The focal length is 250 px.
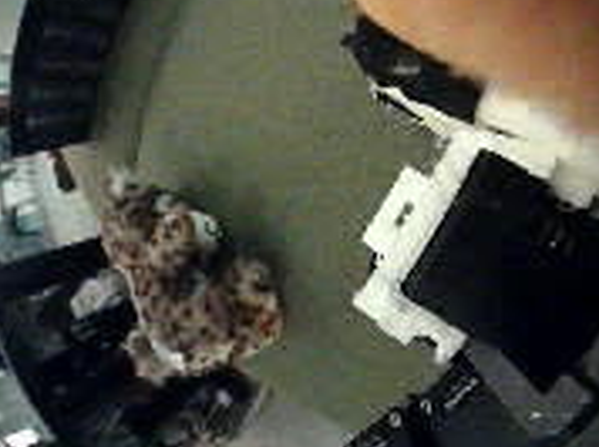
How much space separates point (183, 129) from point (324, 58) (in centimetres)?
14.9

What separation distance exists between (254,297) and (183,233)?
55 mm

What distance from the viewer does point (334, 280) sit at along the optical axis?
186 mm

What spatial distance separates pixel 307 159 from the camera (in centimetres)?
16.8

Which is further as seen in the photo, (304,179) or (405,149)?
(304,179)

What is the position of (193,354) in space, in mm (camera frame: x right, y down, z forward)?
(-64, 78, 144)

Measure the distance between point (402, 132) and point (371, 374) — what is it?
0.20 m

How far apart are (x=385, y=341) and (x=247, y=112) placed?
0.20 meters

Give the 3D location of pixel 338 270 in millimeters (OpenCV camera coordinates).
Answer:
(26, 34, 182)

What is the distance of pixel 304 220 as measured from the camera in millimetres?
182

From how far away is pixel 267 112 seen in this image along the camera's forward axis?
0.568 feet

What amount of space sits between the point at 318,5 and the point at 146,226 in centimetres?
19.3

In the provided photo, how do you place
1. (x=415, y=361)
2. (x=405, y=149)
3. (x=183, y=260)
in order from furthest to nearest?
(x=415, y=361) > (x=183, y=260) > (x=405, y=149)

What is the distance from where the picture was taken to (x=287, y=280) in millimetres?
207

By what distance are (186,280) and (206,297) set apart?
21mm

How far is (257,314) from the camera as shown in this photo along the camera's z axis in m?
0.16

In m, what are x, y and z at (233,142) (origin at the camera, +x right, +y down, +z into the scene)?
(-0.053, -0.061, 0.195)

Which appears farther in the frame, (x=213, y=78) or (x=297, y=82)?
(x=213, y=78)

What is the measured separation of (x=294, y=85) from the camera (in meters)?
0.16

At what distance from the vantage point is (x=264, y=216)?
198 mm

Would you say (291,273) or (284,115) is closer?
(284,115)

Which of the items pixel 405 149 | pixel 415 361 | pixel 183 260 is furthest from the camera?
pixel 415 361

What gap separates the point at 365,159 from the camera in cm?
14.9
